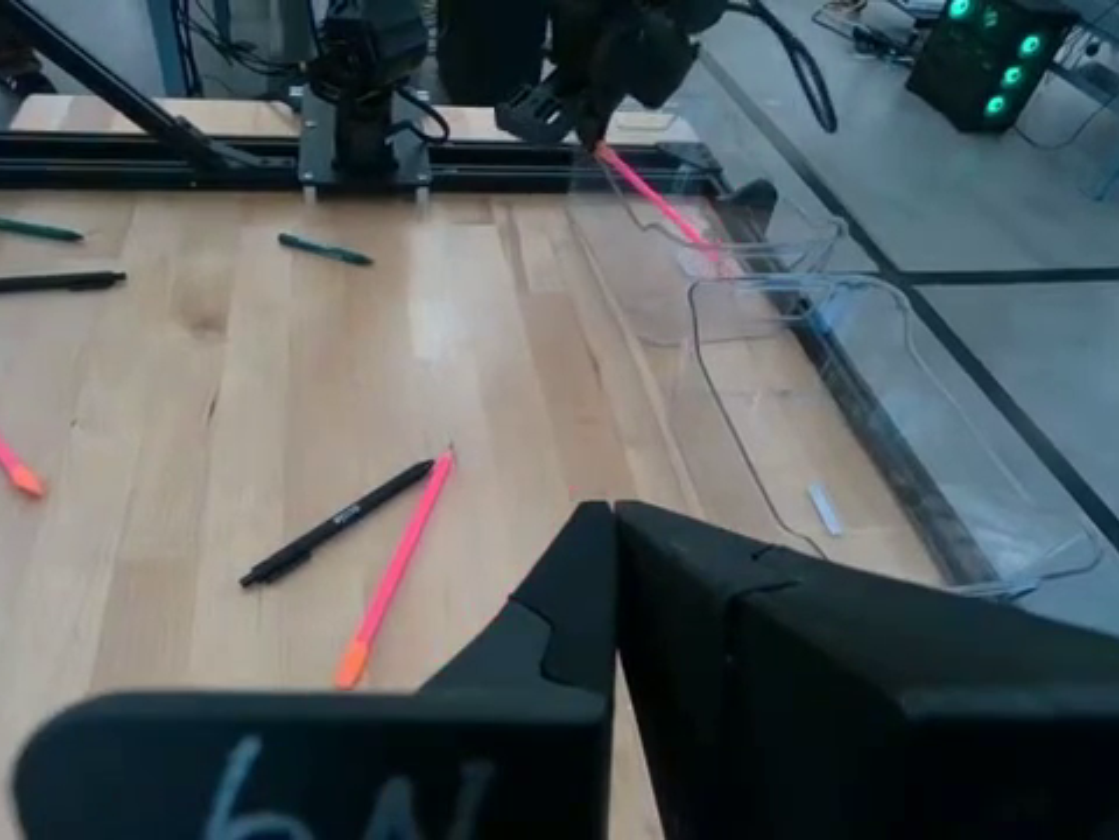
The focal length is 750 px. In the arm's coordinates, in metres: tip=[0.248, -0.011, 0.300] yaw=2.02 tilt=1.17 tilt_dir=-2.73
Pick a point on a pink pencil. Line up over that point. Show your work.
Pink pencil: at (353, 663)
Going straight down, the gripper lands: below the picture
Offset right in the picture ≈ -0.079 m
Offset up in the picture ≈ 0.138 m
Picture right, in the arm's axes = (cos(yaw), sin(yaw)) = (cos(2.02), sin(2.02)) = (-0.434, 0.901)
Picture up, in the arm's axes = (-sin(yaw), cos(yaw)) = (-0.901, -0.434)
Move = offset right * picture right + offset up * picture up = -0.079 * (-0.434, 0.901) + 0.138 * (-0.901, -0.434) = (-0.090, -0.131) m
Target = tip + move = (0.248, -0.011) + (-0.090, -0.131) = (0.158, -0.142) m
Distance to move = sqrt((-0.090)^2 + (-0.131)^2) = 0.159 m
Lined up before moving (within 0.02 m)? 0.159 >= 0.02, so no
